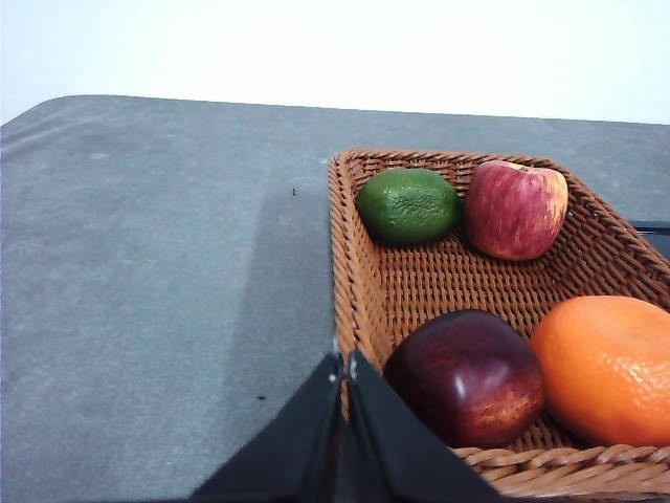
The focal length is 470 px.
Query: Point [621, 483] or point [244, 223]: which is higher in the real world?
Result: point [621, 483]
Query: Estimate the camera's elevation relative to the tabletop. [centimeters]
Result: about 20.7 cm
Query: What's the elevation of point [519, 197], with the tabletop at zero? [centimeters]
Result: about 6.9 cm
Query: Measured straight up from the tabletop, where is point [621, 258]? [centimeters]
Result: about 5.0 cm
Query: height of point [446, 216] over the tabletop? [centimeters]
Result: about 4.3 cm
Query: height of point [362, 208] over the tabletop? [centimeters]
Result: about 4.5 cm
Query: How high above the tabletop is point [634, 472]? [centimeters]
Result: about 6.3 cm
